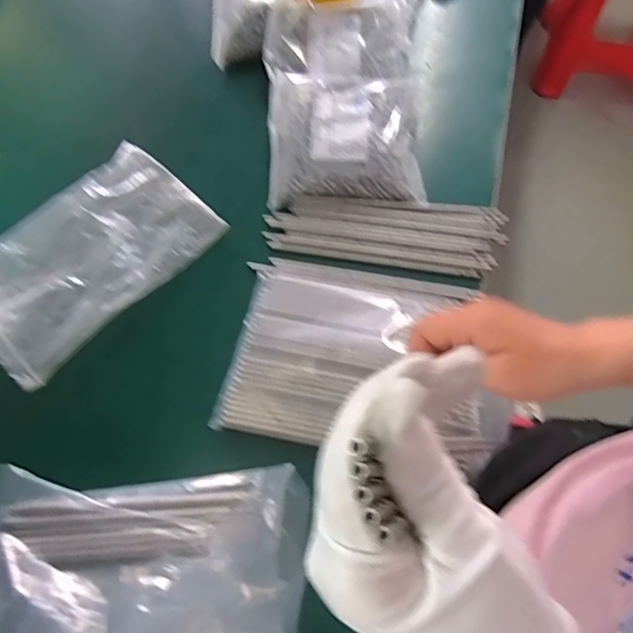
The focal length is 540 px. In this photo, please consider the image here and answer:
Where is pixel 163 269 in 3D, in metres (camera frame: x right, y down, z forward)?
(-0.182, -0.056, 0.658)

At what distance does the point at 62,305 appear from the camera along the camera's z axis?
0.651 meters

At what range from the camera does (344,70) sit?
0.701 meters

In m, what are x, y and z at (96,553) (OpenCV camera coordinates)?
(-0.208, 0.224, 0.531)

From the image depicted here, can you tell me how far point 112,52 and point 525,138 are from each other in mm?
1035

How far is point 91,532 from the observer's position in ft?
1.771

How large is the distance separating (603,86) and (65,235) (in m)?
1.467

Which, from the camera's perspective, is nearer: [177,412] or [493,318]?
[493,318]

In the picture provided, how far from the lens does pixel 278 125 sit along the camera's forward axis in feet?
2.279

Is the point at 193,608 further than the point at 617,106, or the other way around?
the point at 617,106

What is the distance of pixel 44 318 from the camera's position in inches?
25.35

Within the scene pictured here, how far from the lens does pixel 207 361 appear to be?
2.534 ft

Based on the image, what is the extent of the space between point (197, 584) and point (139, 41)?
0.956 metres

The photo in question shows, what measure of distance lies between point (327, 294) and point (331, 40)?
0.350m

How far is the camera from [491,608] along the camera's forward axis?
161 millimetres

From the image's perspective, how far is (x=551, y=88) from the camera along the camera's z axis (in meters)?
1.600

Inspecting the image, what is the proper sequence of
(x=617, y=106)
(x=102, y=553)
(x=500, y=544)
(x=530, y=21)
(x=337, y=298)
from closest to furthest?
(x=500, y=544), (x=102, y=553), (x=337, y=298), (x=617, y=106), (x=530, y=21)

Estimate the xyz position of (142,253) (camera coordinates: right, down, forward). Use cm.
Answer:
(-21.2, -7.7, 67.8)

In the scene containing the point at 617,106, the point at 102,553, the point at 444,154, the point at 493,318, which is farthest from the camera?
the point at 617,106

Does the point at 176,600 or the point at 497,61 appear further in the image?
the point at 497,61

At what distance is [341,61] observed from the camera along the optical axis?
2.309 ft

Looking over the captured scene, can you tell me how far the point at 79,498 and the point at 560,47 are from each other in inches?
63.66

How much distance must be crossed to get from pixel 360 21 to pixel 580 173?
999 millimetres
